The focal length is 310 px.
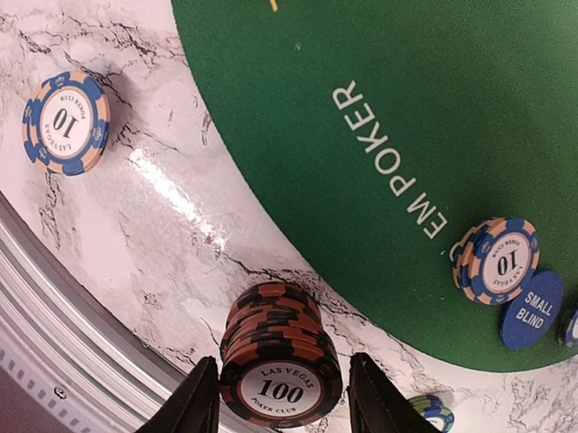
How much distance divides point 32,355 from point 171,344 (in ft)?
0.381

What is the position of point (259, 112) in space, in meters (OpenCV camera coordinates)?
(-0.008, -0.037, 0.109)

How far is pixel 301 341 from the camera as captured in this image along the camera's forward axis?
0.086 meters

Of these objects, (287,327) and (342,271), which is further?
(342,271)

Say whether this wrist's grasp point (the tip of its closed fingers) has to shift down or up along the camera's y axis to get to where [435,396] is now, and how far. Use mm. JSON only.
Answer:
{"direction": "down", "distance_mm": 54}

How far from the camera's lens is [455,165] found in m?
0.112

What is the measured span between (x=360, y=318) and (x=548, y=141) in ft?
0.412

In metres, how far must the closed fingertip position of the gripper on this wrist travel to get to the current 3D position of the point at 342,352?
0.052

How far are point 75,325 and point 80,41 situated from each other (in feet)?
0.472

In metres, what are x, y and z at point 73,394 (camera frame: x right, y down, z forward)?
(-0.139, 0.121, 0.152)

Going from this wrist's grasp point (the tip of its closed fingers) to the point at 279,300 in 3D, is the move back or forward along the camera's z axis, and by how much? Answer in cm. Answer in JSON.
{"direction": "forward", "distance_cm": 1.9}

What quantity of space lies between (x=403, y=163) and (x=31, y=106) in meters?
0.154

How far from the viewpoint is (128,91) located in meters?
0.108

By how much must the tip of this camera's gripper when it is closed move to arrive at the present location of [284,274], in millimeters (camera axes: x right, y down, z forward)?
(0, -27, 32)

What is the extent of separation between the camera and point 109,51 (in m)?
0.104

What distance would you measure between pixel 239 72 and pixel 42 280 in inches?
5.78

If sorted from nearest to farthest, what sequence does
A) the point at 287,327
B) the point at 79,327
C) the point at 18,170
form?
1. the point at 287,327
2. the point at 18,170
3. the point at 79,327

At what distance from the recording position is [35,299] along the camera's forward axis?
5.34 inches

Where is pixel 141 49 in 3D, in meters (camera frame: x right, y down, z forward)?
(-0.056, -0.066, 0.104)

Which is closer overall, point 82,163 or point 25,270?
point 82,163

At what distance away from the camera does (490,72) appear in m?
0.102

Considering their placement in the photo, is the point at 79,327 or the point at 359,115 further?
the point at 79,327

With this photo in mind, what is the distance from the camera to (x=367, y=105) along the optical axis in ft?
0.352

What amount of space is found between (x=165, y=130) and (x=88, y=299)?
94 mm

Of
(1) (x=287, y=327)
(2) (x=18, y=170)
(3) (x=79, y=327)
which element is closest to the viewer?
(1) (x=287, y=327)

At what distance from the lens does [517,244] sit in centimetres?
10.5

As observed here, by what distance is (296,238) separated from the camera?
12.0 centimetres
